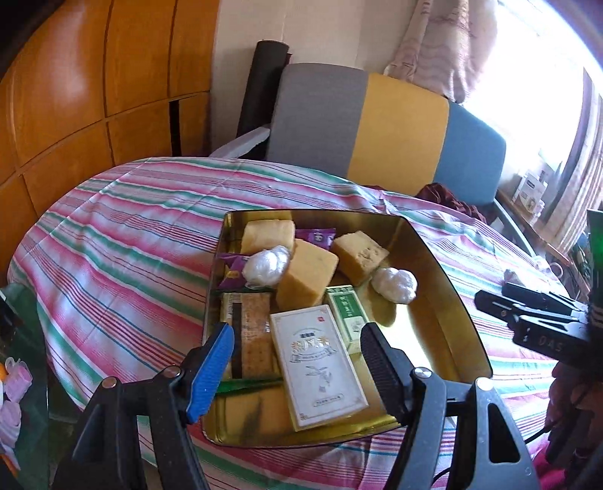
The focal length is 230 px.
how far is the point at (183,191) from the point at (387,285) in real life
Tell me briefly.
The Euclidean distance from the point at (387,285) to the point at (183,191) measures 42.0 centimeters.
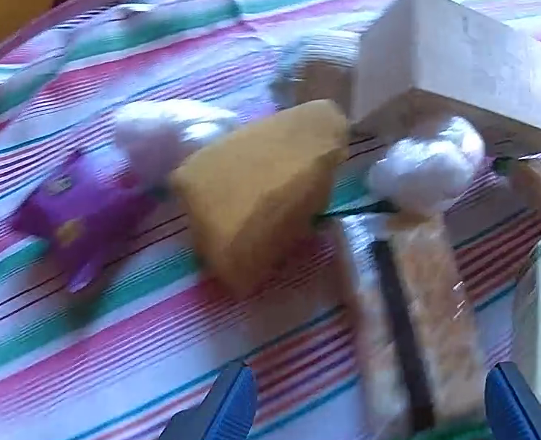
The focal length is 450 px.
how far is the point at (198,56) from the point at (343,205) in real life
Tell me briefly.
The Euclidean distance from the point at (343,205) to the point at (198,56) measures 15.3 centimeters.
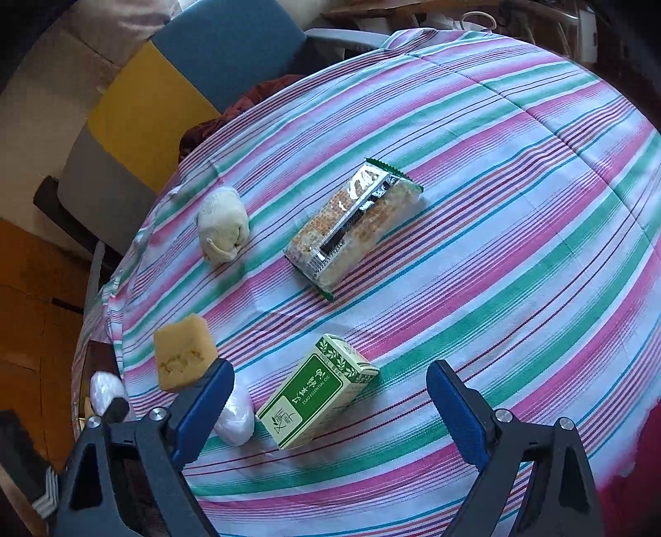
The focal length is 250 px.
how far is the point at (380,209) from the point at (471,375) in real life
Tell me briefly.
The Euclidean distance from the point at (471,375) to the point at (380,209) measures 11.9 centimeters.
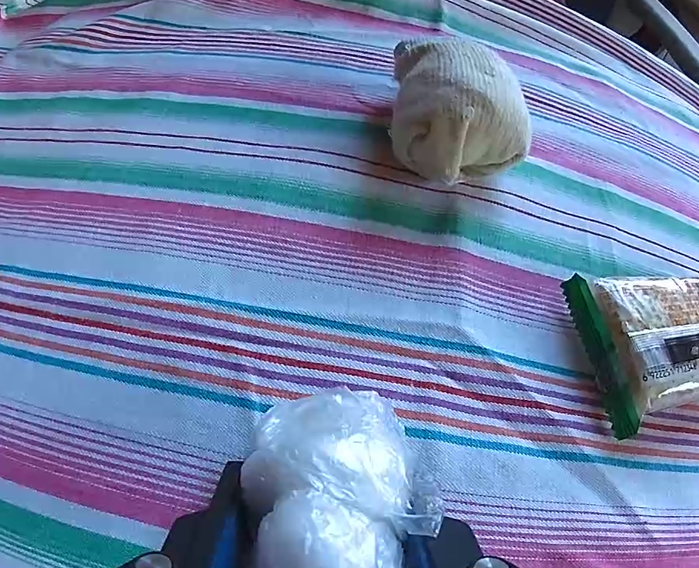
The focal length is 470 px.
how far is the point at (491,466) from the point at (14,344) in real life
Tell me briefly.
The Euclidean distance from the point at (14,344) to the point at (491,466) measures 15.6 centimeters.
